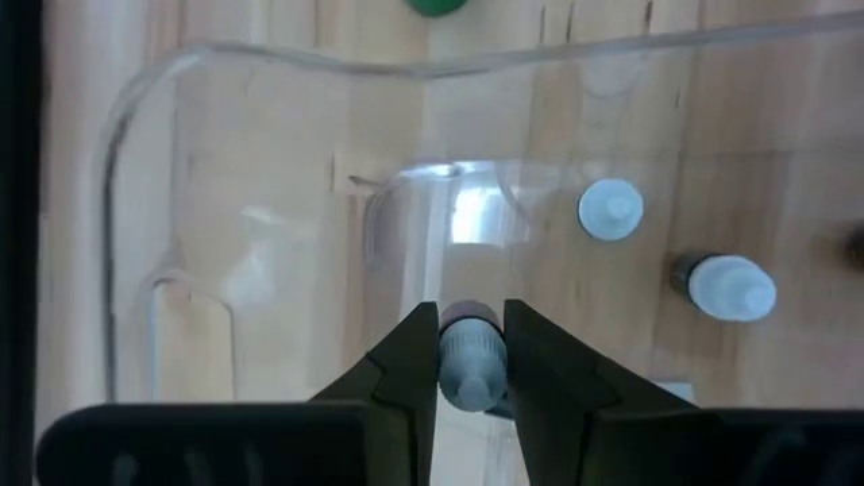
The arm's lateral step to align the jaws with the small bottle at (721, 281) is 6.7 cm right.
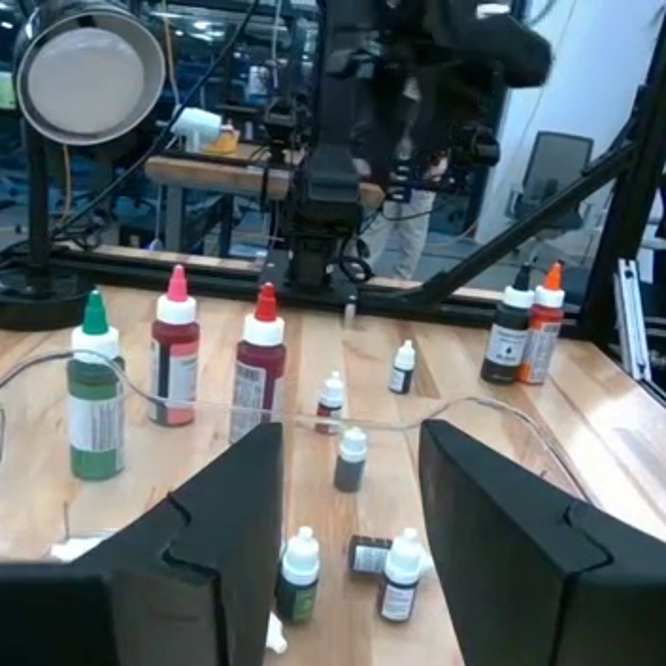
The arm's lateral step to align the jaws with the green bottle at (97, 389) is 13.5 cm left.
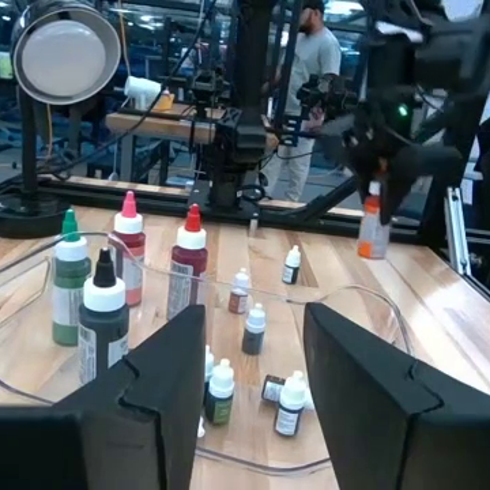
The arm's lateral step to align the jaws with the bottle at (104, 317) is 7.9 cm left.
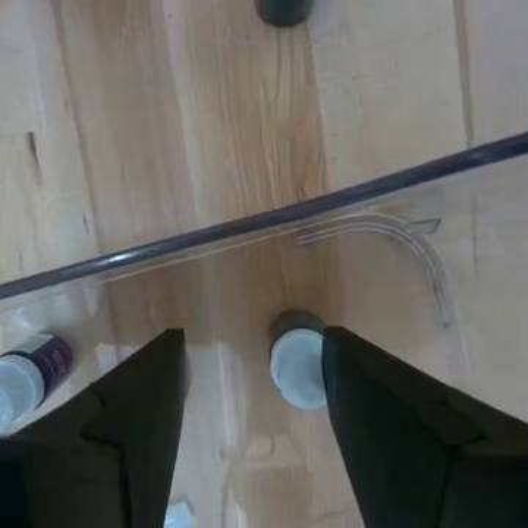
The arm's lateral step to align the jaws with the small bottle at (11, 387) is 6.5 cm left.
